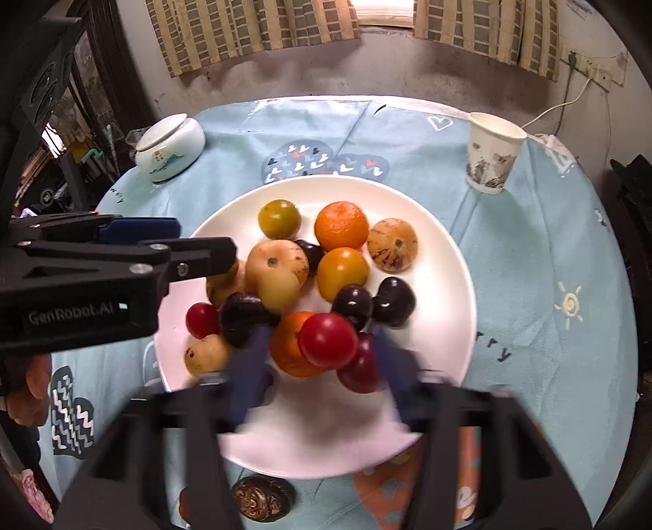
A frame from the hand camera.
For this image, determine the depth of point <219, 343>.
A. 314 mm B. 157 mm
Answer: B
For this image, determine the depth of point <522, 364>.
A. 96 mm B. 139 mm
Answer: B
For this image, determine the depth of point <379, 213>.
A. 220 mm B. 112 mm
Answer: A
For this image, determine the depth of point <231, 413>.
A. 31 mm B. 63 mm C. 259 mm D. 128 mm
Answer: B
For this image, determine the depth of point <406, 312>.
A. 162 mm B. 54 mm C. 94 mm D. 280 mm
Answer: A
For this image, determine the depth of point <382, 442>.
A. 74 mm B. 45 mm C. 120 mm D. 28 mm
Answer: C
